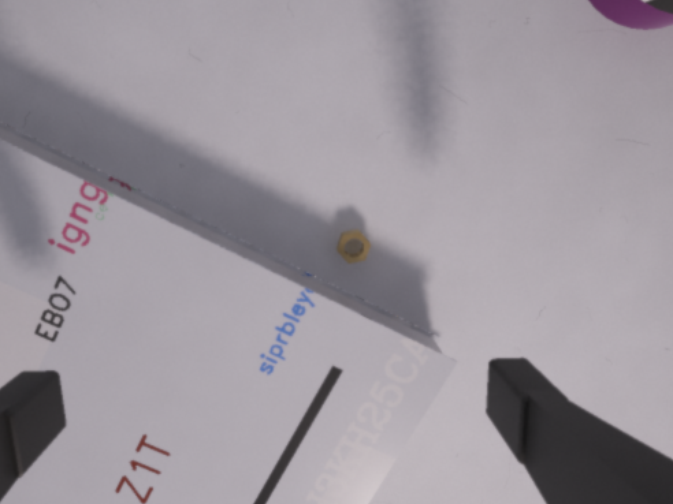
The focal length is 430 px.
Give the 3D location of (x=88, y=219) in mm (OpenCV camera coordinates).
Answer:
(-70, -9, 116)

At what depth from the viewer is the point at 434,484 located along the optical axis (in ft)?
0.549

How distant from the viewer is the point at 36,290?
0.394ft

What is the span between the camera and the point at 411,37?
0.126 meters

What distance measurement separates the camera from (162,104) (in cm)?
12.6

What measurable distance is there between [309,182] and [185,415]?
8.3 cm

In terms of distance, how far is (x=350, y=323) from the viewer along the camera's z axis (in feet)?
0.426

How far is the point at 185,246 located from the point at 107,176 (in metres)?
0.037

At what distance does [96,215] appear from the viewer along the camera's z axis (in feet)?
0.380

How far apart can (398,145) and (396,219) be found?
0.024 metres

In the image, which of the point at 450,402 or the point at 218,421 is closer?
the point at 218,421

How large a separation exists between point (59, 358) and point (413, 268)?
114mm

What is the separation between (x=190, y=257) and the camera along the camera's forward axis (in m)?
0.121

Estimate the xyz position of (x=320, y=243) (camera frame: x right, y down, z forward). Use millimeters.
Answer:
(-5, -3, 141)

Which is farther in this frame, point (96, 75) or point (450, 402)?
point (450, 402)

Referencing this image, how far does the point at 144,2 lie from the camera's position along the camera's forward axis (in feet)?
0.387

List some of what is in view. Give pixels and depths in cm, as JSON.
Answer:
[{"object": "nut", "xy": [357, 254], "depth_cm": 13.9}]
